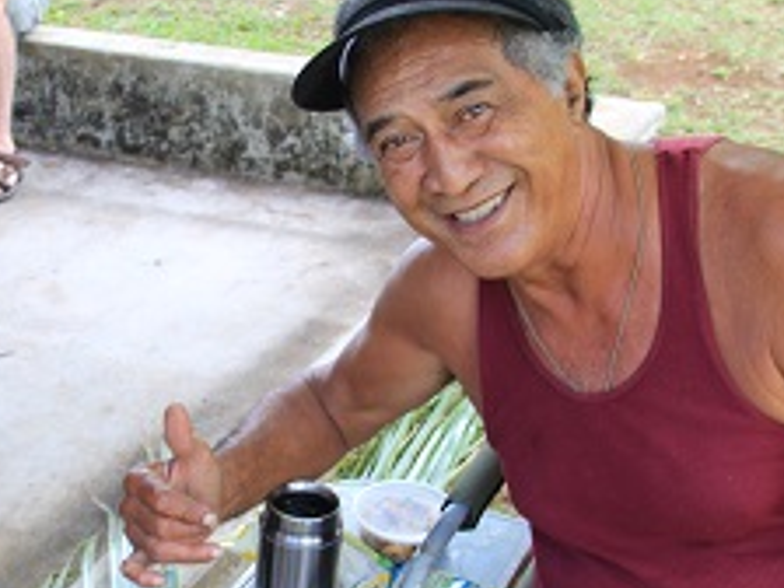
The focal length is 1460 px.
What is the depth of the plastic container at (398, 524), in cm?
267.8
